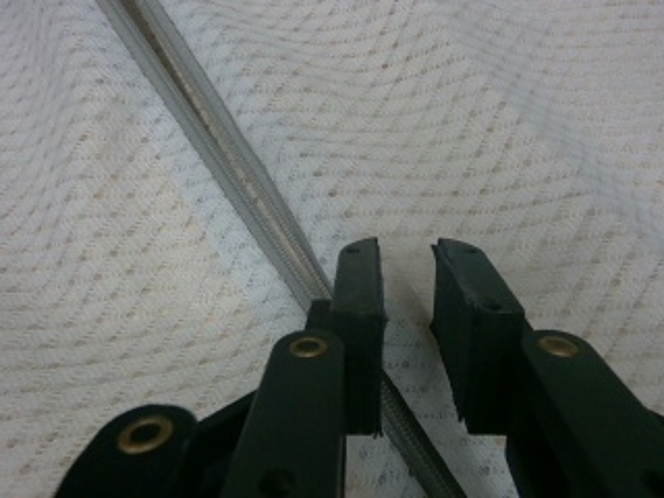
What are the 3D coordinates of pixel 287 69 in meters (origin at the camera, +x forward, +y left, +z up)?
(0.142, 0.014, 0.056)

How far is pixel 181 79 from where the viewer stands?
14.5 centimetres

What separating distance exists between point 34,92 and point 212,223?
7.4 centimetres

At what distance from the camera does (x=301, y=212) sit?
4.36 inches

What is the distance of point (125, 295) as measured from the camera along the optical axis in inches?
4.82

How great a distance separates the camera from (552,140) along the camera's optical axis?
0.13 meters

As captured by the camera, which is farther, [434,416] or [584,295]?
[584,295]

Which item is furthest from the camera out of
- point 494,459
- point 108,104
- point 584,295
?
point 108,104

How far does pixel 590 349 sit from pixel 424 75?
104mm

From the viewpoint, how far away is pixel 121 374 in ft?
0.38

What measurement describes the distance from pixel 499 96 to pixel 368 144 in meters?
0.04

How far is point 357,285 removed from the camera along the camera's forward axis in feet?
0.26

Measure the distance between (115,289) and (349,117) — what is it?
82mm

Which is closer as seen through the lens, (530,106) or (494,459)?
(494,459)

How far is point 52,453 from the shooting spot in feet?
0.35

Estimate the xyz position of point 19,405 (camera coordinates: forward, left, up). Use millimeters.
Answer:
(113, 74, -37)

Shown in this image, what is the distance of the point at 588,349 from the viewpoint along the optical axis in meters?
0.07

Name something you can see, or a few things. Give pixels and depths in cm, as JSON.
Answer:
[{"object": "zipper", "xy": [231, 156], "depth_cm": 13.6}]
